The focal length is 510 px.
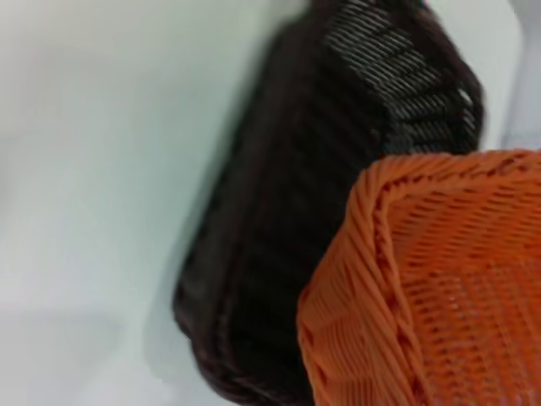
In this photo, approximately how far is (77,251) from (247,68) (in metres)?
0.176

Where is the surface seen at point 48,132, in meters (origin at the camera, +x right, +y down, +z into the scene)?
(-0.129, -0.041, 0.292)

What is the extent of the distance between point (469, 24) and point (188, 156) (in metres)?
0.410

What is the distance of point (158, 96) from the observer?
1.097 ft

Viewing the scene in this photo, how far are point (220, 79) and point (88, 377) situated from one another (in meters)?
0.212

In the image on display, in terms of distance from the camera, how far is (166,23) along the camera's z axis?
1.114ft

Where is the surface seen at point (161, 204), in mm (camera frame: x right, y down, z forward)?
(-75, 0, 334)

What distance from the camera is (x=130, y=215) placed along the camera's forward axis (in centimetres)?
32.2

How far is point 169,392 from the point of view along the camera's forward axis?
1.113 ft

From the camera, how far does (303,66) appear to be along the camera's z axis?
1.035 ft

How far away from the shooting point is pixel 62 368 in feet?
0.977

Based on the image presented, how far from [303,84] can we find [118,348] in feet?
0.650

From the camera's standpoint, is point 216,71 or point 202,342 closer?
point 202,342

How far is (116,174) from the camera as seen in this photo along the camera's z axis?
1.038 ft

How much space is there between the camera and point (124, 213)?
1.049 feet
